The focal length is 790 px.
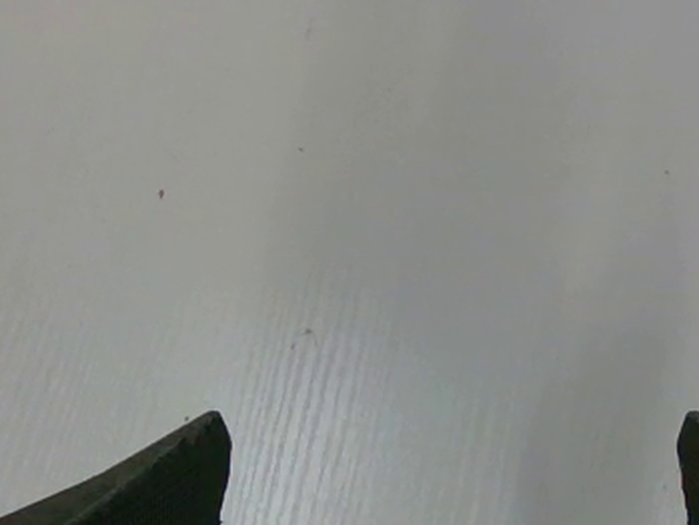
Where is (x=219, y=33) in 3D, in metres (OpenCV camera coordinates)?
(-0.051, -0.092, 0.333)

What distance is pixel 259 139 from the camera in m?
0.319

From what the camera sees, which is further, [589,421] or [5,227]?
[5,227]

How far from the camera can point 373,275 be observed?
0.295 m

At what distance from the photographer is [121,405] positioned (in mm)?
310

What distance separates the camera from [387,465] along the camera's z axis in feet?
0.913

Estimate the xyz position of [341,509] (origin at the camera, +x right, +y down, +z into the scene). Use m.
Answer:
(-0.003, 0.089, 0.279)

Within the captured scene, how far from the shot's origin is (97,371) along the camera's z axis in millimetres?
315

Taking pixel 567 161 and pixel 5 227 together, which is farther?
pixel 5 227

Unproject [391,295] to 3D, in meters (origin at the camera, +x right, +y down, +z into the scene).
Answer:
(0.016, 0.013, 0.291)

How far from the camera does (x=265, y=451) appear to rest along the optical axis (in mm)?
291

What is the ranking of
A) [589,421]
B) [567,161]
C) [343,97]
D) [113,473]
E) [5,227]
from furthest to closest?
[5,227] → [343,97] → [567,161] → [589,421] → [113,473]

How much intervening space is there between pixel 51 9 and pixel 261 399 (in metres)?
0.191

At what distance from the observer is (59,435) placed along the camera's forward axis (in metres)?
0.314

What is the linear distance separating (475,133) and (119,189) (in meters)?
0.143

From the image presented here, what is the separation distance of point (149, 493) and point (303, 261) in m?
0.193

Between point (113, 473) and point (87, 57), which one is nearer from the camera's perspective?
point (113, 473)

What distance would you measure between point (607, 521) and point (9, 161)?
0.904ft

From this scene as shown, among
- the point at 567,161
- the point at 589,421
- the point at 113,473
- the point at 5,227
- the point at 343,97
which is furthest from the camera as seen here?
the point at 5,227

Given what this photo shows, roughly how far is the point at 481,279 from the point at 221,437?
0.510 ft

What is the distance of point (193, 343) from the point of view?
0.307 m

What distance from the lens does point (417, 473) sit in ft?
0.902

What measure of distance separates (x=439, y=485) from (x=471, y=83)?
15.1 centimetres
